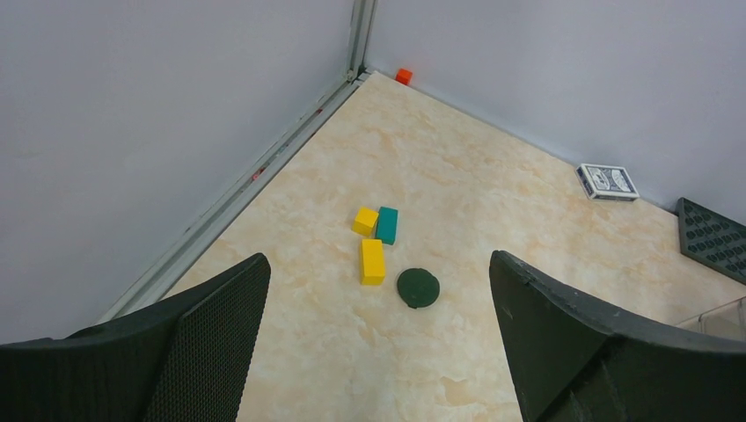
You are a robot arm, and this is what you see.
To push the dark green round disc toward the gripper, which side of it should your hand go on, left or right, as seen from the camera?
[a] right
[b] left
a
If I slice the image with a vertical cut through the gripper, which piece, right or left, would not contain the dark green round disc?
[a] left
[b] right
a
